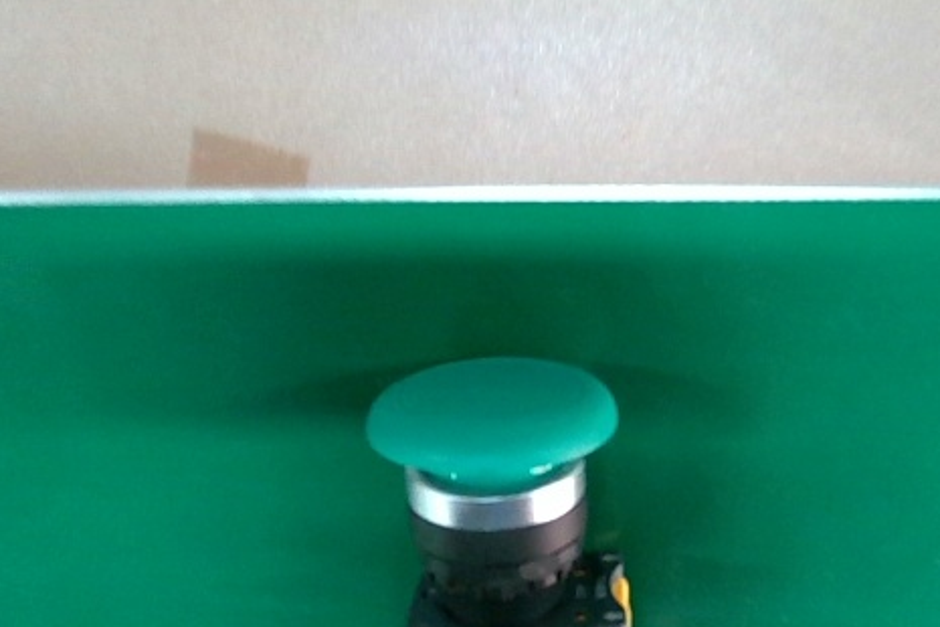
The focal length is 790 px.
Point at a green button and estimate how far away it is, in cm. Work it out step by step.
Position in the image: (482, 425)
Endpoints: (368, 425), (615, 425)
Size in the image = 615 - 368 = 247 px
Physical size ≈ 3.9 cm
Depth = focal length · physical size / size in the image = 790 · 3.9 / 247 = 12.5 cm
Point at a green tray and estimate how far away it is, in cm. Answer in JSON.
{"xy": [900, 486], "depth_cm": 14.2}
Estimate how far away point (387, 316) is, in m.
0.133
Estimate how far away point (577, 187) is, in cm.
19.6
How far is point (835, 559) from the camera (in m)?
0.146
